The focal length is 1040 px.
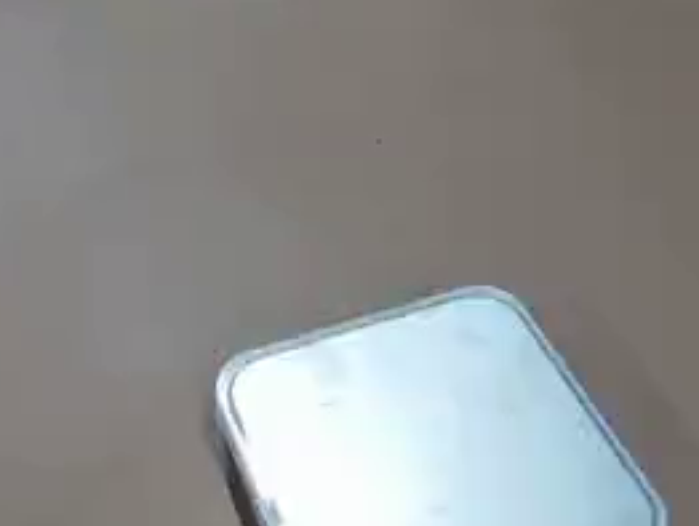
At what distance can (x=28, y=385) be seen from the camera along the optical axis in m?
0.484

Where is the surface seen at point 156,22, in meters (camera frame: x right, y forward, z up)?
(-0.135, 0.717, 0.166)

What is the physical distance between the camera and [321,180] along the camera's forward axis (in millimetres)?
592

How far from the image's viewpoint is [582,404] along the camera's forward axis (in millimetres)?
431

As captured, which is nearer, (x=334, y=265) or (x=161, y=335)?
(x=161, y=335)

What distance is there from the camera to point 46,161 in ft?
1.999

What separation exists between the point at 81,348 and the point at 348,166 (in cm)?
19.0

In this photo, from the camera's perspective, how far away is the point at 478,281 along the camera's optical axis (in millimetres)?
532

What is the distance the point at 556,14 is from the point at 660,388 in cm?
31.6

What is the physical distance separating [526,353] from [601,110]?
0.236 meters

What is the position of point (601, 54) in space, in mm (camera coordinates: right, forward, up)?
(155, 674, 129)

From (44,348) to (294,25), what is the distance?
0.311m

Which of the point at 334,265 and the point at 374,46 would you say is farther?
the point at 374,46

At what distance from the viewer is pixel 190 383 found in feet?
1.592

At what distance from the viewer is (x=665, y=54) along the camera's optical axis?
673 mm

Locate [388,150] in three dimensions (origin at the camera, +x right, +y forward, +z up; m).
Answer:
(0.021, 0.609, 0.064)

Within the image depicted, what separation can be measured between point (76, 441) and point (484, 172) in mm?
274

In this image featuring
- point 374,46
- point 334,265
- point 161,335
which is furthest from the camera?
point 374,46

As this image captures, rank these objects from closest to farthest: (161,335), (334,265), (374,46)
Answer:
(161,335)
(334,265)
(374,46)

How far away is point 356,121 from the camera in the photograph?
63.0cm

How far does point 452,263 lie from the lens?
21.34 inches

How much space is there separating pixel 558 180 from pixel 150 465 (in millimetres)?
279
